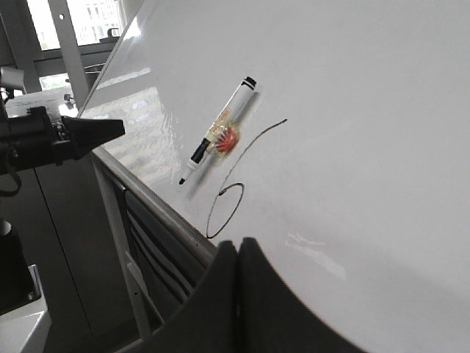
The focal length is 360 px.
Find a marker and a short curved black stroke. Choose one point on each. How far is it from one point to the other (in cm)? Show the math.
Marker: at (239, 99), depth ~ 38.9 cm
Short curved black stroke: at (222, 190), depth ~ 38.0 cm
Offset in the image plane ~ 10.0 cm
Depth offset = 38.9 - 38.0 = 0.9 cm
Total distance = sqrt(offset in the image plane**2 + depth offset**2) = sqrt(10.0**2 + 0.9**2) = 10.0 cm
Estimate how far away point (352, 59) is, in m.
0.323
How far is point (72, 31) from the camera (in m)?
0.834
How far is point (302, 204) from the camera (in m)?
0.301
